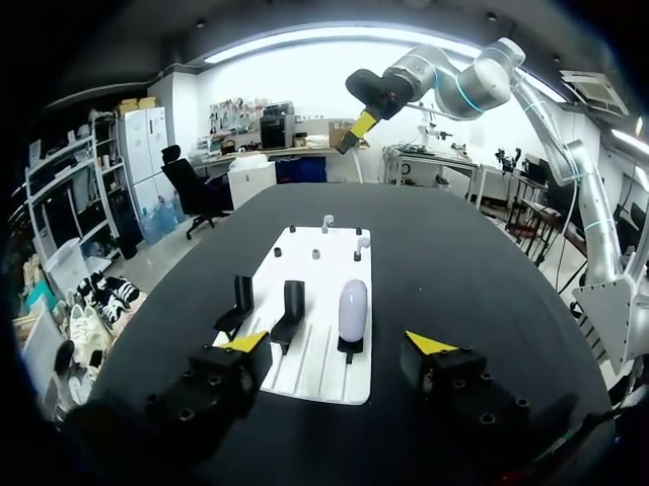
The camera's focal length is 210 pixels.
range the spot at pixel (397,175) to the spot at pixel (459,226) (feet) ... 7
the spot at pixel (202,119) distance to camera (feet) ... 8
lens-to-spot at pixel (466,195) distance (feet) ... 8
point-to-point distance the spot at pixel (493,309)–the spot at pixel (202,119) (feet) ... 14
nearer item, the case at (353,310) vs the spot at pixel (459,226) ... case at (353,310)
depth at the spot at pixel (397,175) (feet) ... 7
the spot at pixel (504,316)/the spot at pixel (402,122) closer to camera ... spot at pixel (504,316)
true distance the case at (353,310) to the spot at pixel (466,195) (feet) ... 9
